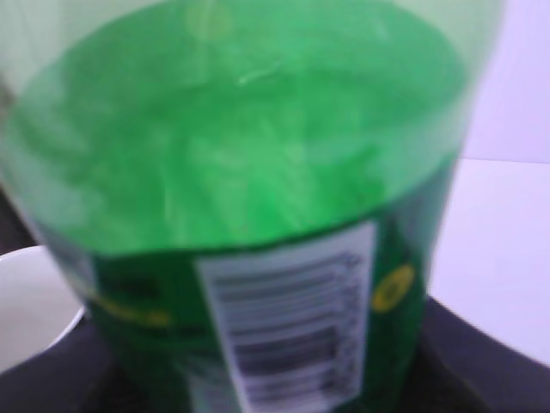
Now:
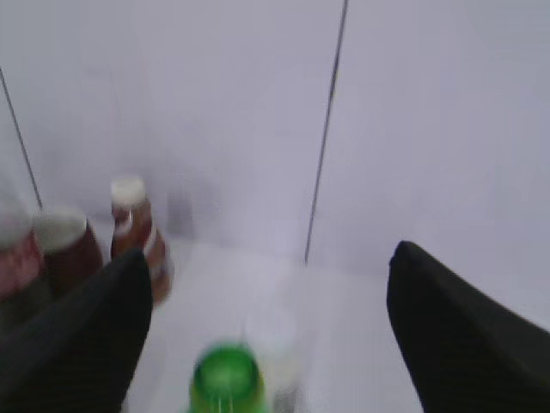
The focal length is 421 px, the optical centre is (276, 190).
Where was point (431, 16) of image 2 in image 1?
out of view
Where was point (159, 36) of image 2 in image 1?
out of view
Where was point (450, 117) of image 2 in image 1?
out of view
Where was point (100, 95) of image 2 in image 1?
out of view
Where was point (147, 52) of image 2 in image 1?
out of view
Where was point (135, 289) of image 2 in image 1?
on the gripper
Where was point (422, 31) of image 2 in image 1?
out of view
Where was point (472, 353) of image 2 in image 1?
on the gripper
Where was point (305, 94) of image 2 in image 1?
out of view
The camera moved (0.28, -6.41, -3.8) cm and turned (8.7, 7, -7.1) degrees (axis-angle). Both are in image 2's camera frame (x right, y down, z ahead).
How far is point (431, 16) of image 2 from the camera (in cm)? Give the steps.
Match in image 1: out of view, so can't triangulate
Estimated depth ≈ 37.3 cm
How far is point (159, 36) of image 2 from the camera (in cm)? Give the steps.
Match in image 1: out of view, so can't triangulate
Estimated depth ≈ 44.0 cm
